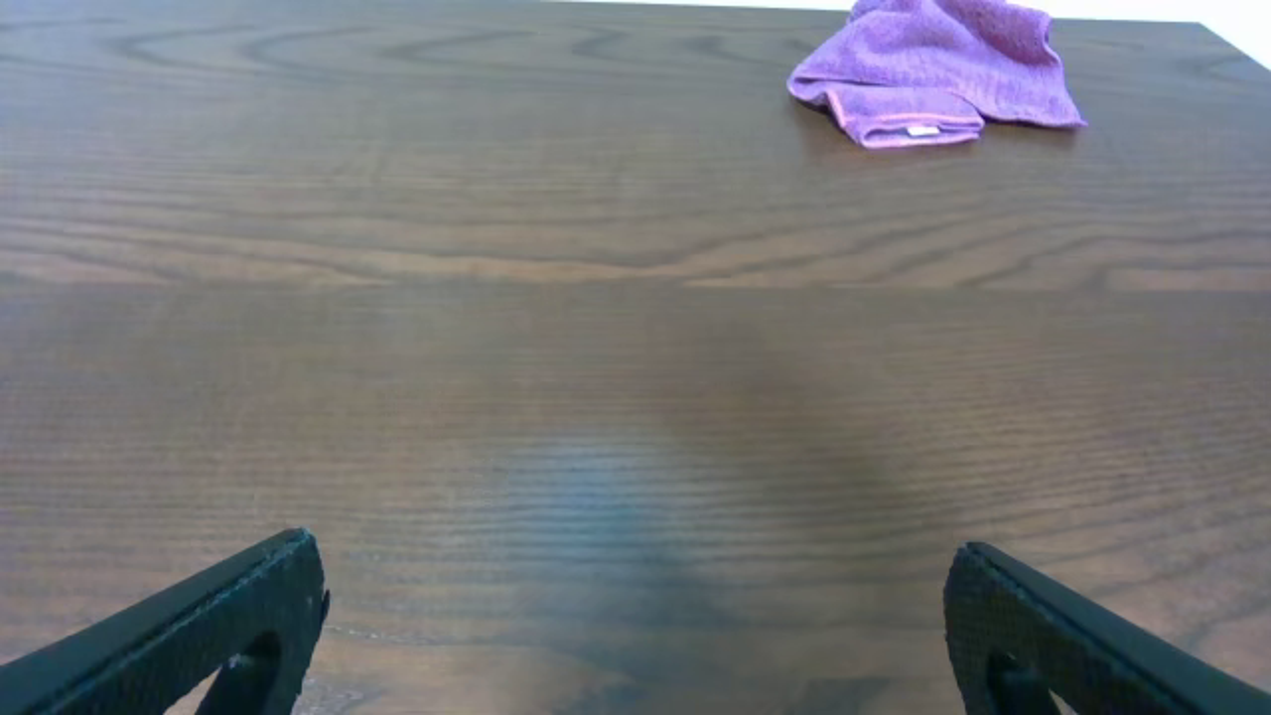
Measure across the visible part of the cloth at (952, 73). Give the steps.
True size ≈ 19.2 cm
Edges: (793, 73), (1063, 73)
Apparent size = 1063 - 793 = 270 px
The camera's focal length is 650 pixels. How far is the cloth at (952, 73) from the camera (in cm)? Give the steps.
Depth = focal length × true size / apparent size = 650 × 19.2 / 270 = 46.2 cm
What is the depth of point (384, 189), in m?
0.36
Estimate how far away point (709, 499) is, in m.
0.24
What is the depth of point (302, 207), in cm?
34.6
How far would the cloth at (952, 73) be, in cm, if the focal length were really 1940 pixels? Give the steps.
Depth = focal length × true size / apparent size = 1940 × 19.2 / 270 = 138.0 cm
